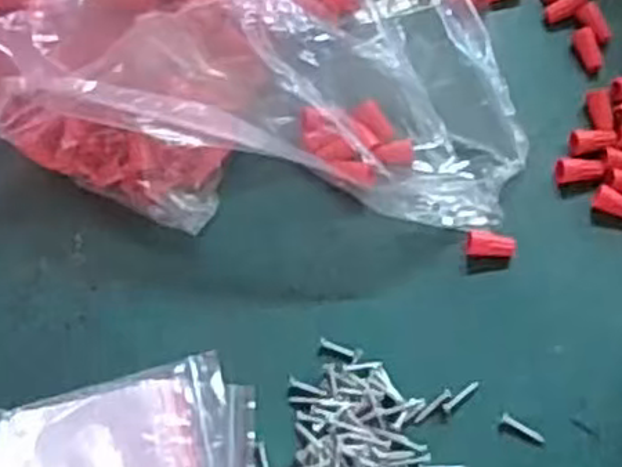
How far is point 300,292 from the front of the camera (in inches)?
17.44

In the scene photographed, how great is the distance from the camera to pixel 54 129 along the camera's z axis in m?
0.452

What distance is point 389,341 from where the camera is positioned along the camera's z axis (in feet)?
1.407

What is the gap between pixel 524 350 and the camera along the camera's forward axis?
1.407ft

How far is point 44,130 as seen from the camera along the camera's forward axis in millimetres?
451

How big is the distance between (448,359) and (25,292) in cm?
20.2

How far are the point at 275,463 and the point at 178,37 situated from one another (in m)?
0.203

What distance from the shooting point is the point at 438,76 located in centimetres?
46.5

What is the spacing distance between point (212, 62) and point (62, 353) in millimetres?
158

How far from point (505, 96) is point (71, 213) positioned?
9.00 inches

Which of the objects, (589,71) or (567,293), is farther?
(589,71)

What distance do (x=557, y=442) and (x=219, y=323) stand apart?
0.159 metres

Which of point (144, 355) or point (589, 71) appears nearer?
point (144, 355)

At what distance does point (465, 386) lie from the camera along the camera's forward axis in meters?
0.419

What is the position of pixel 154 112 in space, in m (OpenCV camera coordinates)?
(-0.074, -0.057, 0.430)

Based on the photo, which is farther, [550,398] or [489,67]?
[489,67]

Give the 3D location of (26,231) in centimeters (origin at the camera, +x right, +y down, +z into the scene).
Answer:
(-14.1, -0.1, 45.8)

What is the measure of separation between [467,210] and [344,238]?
61mm

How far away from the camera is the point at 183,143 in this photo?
17.58 inches

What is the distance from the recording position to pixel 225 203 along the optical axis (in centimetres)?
45.4

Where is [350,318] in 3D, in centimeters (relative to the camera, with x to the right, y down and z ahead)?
(1.8, 3.9, 43.7)
